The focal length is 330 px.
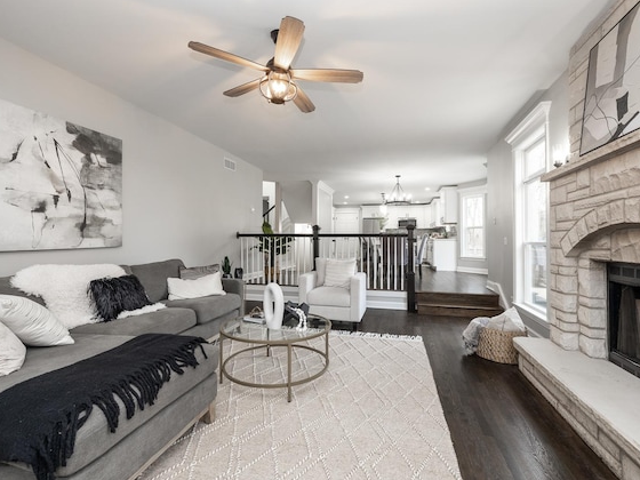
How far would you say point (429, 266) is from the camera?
9.65 meters

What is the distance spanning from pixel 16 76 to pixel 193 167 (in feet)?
7.91

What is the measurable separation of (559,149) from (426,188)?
22.4 ft

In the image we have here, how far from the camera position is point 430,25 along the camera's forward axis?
2427 mm

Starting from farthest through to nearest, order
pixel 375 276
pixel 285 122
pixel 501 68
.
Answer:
1. pixel 375 276
2. pixel 285 122
3. pixel 501 68

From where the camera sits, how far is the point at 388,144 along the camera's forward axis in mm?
5496

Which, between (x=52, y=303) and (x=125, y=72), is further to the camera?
(x=125, y=72)

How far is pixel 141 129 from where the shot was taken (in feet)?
13.4

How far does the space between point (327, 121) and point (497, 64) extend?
2105 millimetres

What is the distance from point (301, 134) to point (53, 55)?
292cm

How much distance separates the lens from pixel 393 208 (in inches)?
513

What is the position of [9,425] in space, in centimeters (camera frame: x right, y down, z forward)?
(-112, 67, 120)

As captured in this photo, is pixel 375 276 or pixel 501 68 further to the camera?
pixel 375 276

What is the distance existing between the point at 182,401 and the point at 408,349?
2.41 m

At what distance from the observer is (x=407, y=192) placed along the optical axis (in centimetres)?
1061

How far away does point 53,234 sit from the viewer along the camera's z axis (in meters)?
3.03

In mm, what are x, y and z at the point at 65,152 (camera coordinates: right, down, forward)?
(-2403, -826, 3131)

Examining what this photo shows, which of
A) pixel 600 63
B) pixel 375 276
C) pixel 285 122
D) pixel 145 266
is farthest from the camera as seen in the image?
pixel 375 276

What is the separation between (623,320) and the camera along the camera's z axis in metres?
2.32

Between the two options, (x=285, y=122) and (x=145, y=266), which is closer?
(x=145, y=266)

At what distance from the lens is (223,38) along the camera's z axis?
2.63 meters

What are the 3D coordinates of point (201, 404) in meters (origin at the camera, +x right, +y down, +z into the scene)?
(-0.72, 1.00, 2.00)

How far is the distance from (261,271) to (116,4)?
17.4 ft
